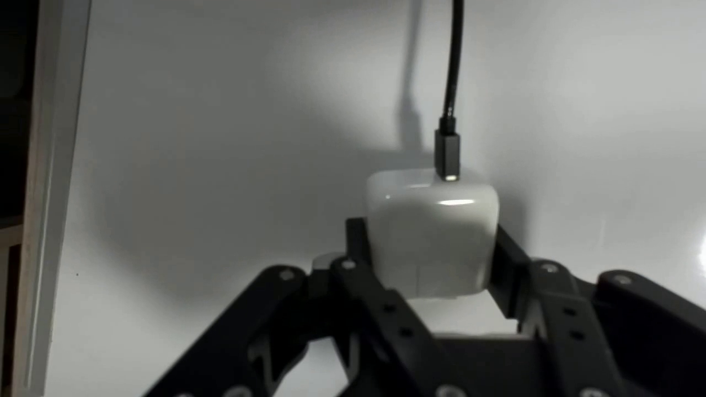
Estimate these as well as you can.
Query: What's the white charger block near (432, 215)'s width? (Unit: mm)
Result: 46 millimeters
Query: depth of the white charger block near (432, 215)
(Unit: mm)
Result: 144 millimeters
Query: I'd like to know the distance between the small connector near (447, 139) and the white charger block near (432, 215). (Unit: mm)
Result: 28 millimeters
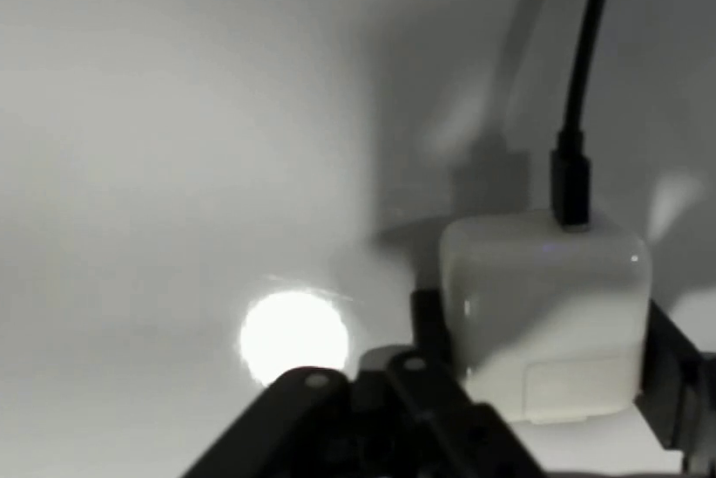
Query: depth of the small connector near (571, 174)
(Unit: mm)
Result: 139 millimeters
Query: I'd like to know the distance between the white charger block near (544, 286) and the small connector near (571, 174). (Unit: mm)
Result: 25 millimeters
